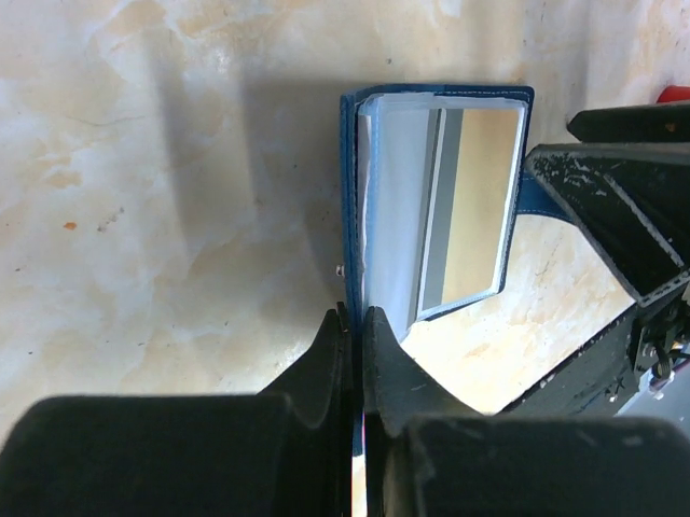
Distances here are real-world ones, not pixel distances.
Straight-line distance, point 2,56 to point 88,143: 2.5 centimeters.
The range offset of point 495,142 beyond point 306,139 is 4.1 centimeters.
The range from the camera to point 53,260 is 12.5 centimeters.
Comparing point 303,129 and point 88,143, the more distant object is point 303,129.
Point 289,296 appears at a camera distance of 17.4 centimeters.
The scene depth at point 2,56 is 10.6 centimeters.
